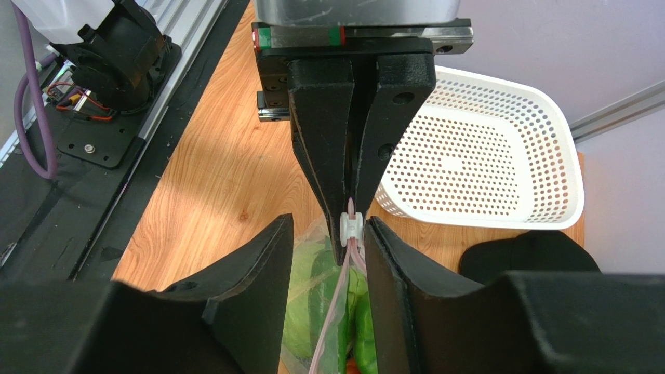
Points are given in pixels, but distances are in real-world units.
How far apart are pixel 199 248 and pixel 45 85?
278 millimetres

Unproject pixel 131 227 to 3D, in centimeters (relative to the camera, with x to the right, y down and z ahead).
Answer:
(-23.9, 5.0, 40.5)

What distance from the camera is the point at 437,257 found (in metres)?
0.51

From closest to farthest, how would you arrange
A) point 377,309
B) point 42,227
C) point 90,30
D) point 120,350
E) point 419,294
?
point 120,350, point 419,294, point 377,309, point 90,30, point 42,227

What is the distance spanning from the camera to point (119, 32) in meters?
0.32

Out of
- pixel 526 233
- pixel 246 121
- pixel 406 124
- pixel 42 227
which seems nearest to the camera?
pixel 406 124

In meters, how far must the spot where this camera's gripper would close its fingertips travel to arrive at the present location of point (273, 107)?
0.08

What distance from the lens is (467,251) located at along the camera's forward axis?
52.2 cm

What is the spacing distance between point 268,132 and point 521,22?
451mm

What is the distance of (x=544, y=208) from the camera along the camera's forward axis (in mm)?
560

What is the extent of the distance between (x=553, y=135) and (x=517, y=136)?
0.200 feet

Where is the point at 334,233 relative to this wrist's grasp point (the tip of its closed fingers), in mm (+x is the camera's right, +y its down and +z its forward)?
(4, 8, 27)

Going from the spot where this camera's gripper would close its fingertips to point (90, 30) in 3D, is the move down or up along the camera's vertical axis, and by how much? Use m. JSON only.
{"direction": "up", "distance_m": 0.158}

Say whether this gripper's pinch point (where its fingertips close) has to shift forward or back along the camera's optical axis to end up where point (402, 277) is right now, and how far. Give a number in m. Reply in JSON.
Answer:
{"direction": "back", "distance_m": 0.068}

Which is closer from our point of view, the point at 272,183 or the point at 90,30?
the point at 90,30

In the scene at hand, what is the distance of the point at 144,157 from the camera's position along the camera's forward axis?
1.426 ft

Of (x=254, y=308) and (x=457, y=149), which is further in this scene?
(x=457, y=149)

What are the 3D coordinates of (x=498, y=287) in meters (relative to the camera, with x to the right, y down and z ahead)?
(0.018, 0.011, 0.035)

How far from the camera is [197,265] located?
0.41 m

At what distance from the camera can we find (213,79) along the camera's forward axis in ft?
1.60

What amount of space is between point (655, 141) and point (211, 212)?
735 millimetres

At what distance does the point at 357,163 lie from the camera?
152 mm

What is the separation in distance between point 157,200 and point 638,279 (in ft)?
1.50

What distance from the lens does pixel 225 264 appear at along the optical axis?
3.66 inches

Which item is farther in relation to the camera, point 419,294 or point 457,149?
point 457,149

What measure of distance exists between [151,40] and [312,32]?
0.32 metres

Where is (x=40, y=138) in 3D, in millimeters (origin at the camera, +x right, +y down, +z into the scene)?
(-346, -57, 399)
